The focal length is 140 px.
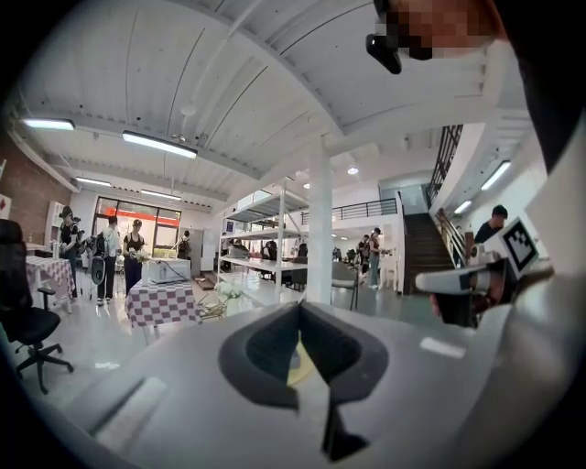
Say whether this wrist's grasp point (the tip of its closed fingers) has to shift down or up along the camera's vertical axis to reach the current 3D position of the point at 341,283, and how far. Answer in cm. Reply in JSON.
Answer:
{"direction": "down", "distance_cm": 65.1}

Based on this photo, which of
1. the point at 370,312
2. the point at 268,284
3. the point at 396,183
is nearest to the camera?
the point at 370,312

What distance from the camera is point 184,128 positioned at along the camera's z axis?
1406 millimetres

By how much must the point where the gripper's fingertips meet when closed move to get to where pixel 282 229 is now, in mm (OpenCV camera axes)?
(-150, -99, 1311)

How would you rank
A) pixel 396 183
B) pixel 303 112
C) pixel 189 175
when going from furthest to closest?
1. pixel 396 183
2. pixel 189 175
3. pixel 303 112

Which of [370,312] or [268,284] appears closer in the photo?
[370,312]

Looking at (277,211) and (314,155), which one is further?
(277,211)

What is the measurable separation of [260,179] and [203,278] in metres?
3.778

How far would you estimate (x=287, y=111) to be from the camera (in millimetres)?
1386

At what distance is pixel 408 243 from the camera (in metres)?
2.426

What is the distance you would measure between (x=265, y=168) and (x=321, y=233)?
1.994 metres

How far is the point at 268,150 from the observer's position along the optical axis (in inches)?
85.19

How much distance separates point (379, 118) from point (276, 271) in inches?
85.76

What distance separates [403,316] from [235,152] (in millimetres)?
3784

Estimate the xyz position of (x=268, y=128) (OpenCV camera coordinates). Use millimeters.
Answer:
(-391, -1503, 1674)

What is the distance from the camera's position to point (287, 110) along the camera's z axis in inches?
54.00

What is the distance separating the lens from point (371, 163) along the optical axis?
6.196 meters

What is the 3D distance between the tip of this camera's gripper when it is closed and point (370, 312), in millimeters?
2318

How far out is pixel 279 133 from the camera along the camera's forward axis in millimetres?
1767

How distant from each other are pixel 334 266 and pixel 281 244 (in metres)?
0.840

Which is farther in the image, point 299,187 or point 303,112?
point 299,187

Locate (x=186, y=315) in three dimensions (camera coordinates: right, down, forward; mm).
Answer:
(-1085, 810, 1033)

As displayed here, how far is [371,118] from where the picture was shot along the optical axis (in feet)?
4.303

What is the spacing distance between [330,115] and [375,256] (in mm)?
3192

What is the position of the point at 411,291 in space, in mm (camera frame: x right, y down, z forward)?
(2447, 1232, 2301)

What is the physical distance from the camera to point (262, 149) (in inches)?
83.95

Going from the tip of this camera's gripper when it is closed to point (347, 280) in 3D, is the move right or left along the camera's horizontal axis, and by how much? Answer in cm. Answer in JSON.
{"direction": "right", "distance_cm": 71.4}
